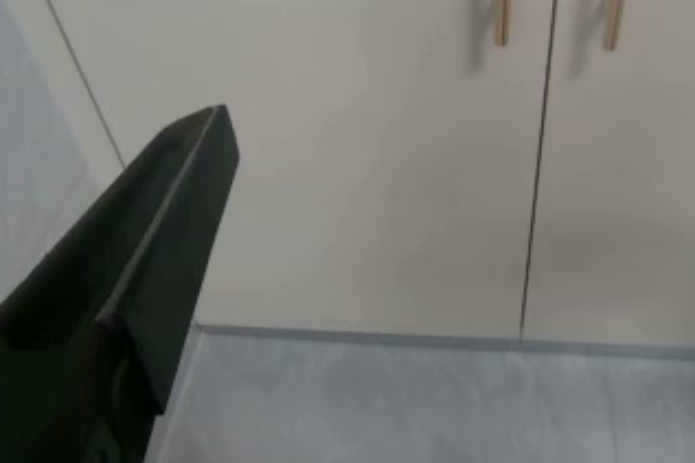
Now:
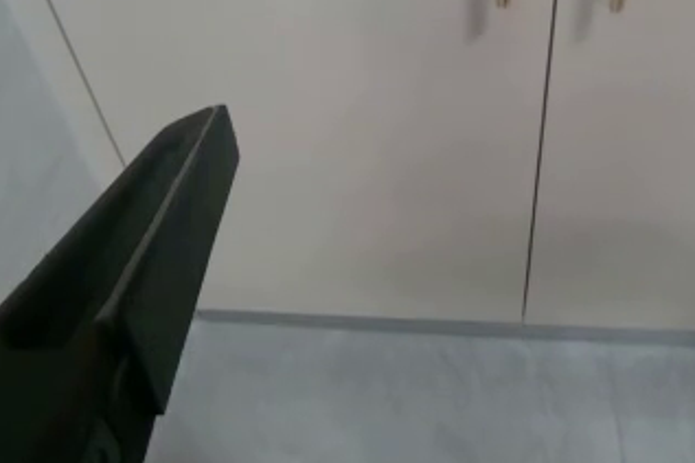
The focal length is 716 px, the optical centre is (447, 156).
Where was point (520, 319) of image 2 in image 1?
[518, 333]
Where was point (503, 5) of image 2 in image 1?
[501, 44]
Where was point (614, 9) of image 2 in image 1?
[608, 48]
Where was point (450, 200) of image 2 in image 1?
[450, 223]
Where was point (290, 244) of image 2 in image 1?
[295, 263]
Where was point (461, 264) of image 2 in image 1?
[461, 282]
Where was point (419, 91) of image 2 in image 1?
[421, 120]
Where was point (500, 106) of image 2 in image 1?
[499, 135]
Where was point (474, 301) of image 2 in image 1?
[473, 317]
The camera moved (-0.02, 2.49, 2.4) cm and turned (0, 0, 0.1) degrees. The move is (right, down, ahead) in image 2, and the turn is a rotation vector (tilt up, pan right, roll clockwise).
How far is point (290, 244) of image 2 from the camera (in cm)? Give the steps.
Match in image 1: (295, 263)
Lens distortion: small
With the camera's turn undone = (295, 263) rotated by (0, 0, -0.1) degrees = (295, 263)
Parallax in y = 263 - 244 = 19 px
Pixels from centre = 263 - 156 = 107 px
Depth = (focal length · move down - pixels from centre · move ahead) / parallax = (716 · 2.49 - 107 · 2.4) / 19 = (1782.84 - 256.8) / 19 = 1526.04 / 19 = 80.3 cm
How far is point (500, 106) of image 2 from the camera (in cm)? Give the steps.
Match in image 1: (499, 135)
Lens distortion: small
With the camera's turn undone = (499, 135) rotated by (0, 0, -0.1) degrees = (499, 135)
Parallax in y = 135 - 106 = 29 px
Pixels from centre = 135 - 156 = -21 px
Depth = (focal length · move down - pixels from centre · move ahead) / parallax = (716 · 2.49 - (-21) · 2.4) / 29 = (1782.84 - (-50.4)) / 29 = 1833.24 / 29 = 63.2 cm
